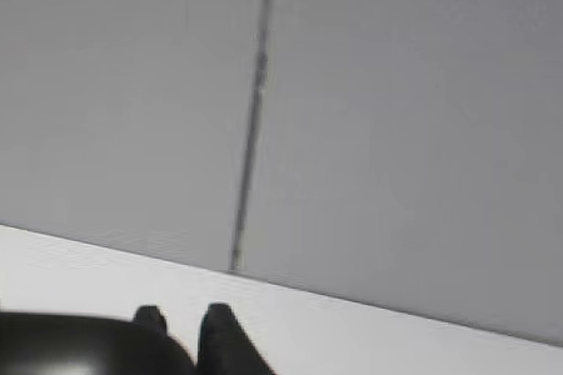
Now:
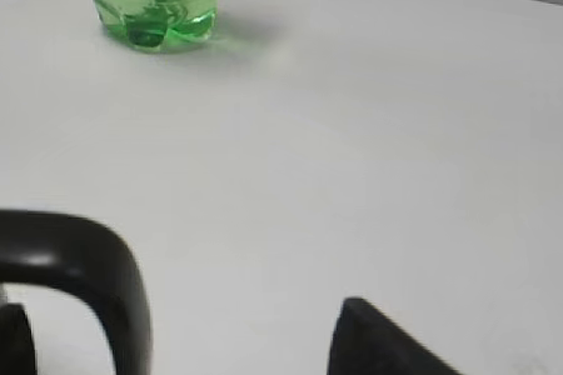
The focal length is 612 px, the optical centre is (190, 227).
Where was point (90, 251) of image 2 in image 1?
moved
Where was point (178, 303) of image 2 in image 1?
out of view
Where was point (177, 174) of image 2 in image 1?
out of view
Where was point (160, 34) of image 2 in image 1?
out of view
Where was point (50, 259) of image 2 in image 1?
moved
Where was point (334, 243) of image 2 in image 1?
out of view
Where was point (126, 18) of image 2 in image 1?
out of view
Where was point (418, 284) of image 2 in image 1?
out of view
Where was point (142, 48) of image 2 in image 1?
out of view
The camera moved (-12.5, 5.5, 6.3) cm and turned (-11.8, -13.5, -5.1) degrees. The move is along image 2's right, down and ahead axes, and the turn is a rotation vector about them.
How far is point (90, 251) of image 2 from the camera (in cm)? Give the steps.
Same point in image 1: it moved, so can't triangulate
Depth ≈ 9.6 cm
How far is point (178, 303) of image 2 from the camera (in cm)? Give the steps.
Same point in image 1: out of view, so can't triangulate
Depth ≈ 17.6 cm
